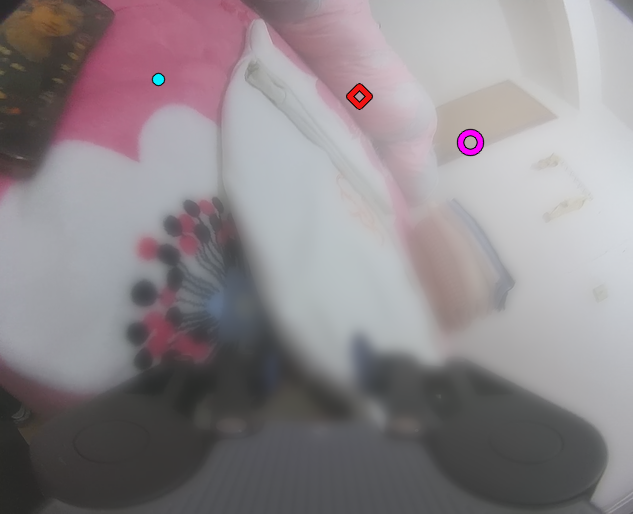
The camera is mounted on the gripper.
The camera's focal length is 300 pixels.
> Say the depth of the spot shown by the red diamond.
28.3 inches.
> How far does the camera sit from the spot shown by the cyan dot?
5.4 inches.
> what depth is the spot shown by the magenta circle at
79.9 inches.
